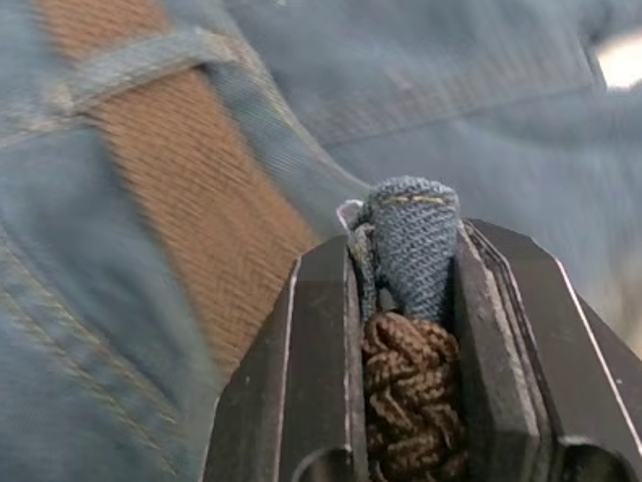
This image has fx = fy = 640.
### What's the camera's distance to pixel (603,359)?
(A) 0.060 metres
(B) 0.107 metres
(A) 0.060 metres

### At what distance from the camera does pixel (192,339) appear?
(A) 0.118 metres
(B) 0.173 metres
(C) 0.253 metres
(A) 0.118 metres

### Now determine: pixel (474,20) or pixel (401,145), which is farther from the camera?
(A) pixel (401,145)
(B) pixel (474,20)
(B) pixel (474,20)

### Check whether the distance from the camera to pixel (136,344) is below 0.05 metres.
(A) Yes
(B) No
(B) No

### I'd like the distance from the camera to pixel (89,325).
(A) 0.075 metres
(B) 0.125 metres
(B) 0.125 metres

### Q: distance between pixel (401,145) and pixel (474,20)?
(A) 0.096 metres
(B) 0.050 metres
(B) 0.050 metres

